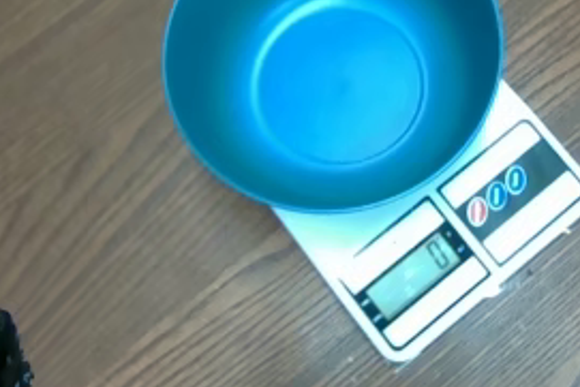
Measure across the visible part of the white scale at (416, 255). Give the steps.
Actual span ~ 15.2 cm
Edges: (335, 291), (549, 130)
Apparent span = sqrt((549 - 335)**2 + (291 - 130)**2) = 268 px
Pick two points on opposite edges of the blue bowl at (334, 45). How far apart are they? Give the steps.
Actual span ~ 16.8 cm
Edges: (163, 53), (501, 53)
Apparent span = 501 - 163 = 338 px
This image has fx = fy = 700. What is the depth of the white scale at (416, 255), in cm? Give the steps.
Depth = focal length * actual span / apparent span = 700 * 15.2 / 268 = 39.7 cm
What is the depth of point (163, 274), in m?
0.410
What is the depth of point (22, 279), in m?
0.414
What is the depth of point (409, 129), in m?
0.398
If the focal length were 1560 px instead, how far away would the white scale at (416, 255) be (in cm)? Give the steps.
Depth = focal length * actual span / apparent span = 1560 * 15.2 / 268 = 88.5 cm
